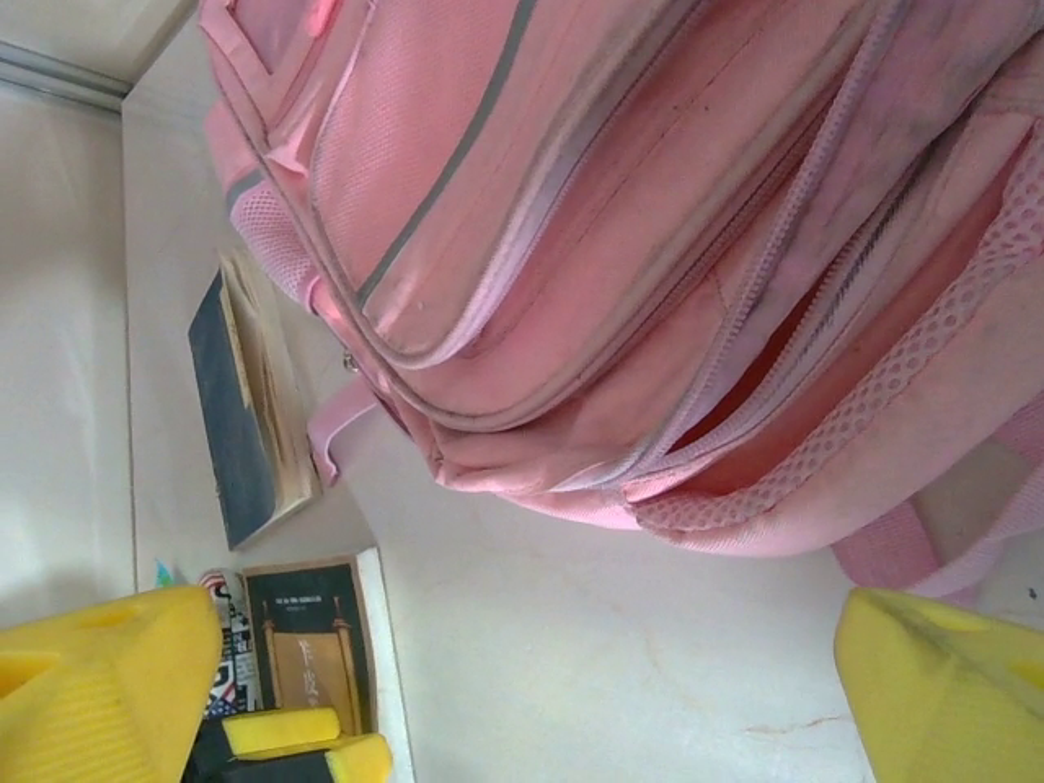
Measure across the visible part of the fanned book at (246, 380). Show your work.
Actual size ≈ 18.9 cm
Edges: (222, 257), (275, 521)
Size in the image = √((275 - 222)² + (521 - 257)²) = 269 px
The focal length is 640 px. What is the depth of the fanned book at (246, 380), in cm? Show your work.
Distance = focal length × actual size / size in the image = 640 × 18.9 / 269 = 45.0 cm
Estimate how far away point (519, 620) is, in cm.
28.9
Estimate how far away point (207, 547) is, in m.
0.52
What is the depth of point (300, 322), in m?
0.41
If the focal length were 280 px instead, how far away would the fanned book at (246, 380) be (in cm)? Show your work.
Distance = focal length × actual size / size in the image = 280 × 18.9 / 269 = 19.7 cm
